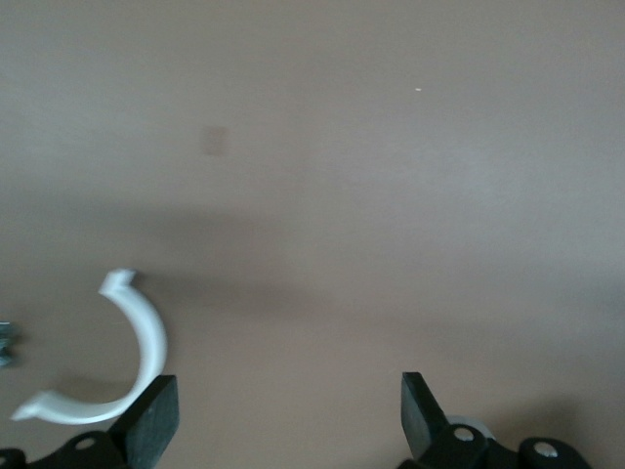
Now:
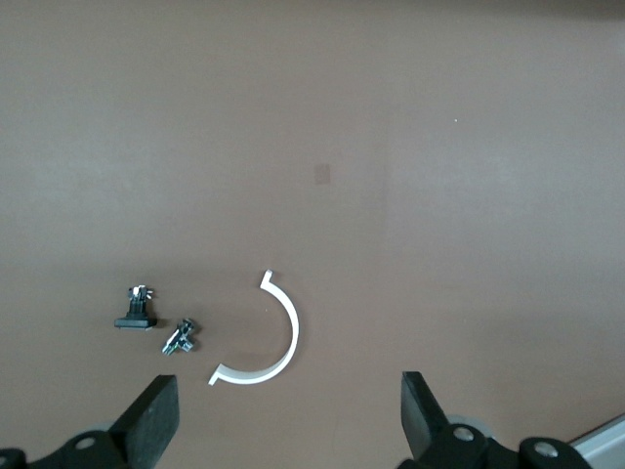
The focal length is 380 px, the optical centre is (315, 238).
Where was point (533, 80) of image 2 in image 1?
[536, 46]
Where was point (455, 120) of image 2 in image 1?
[416, 88]
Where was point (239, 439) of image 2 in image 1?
out of view
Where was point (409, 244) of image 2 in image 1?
[328, 257]
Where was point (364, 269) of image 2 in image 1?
[261, 283]
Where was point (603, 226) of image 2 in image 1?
[596, 266]
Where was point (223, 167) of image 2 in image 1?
[70, 111]
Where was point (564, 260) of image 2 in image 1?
[538, 305]
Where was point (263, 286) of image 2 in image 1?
[112, 291]
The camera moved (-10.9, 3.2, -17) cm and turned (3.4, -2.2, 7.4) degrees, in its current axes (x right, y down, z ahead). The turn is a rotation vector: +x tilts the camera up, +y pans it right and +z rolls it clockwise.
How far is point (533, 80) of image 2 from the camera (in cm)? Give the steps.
Match in image 1: (536, 46)
Lens distortion: small
Without the rotation = (536, 46) rotated by (-3.4, 2.2, -7.4) degrees = (524, 42)
Disparity in y = 42 - 80 = -38 px
Pixels from centre = 42 - 238 = -196 px
Depth = (focal length · move down - pixels from centre · move ahead) / disparity = (380 · 3.2 - (-196) · (-17)) / (-38) = (1216 - 3332) / (-38) = -2116 / (-38) = 55.7 cm
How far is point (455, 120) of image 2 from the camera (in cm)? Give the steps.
Match in image 1: (416, 88)
Lens distortion: small
Without the rotation = (416, 88) rotated by (-3.4, 2.2, -7.4) degrees = (411, 100)
Disparity in x = 411 - 455 = -44 px
Pixels from centre = 411 - 315 = 96 px
Depth = (focal length · move right - pixels from centre · move ahead) / disparity = (380 · (-10.9) - 96 · (-17)) / (-44) = (-4142 - (-1632)) / (-44) = -2510 / (-44) = 57.0 cm
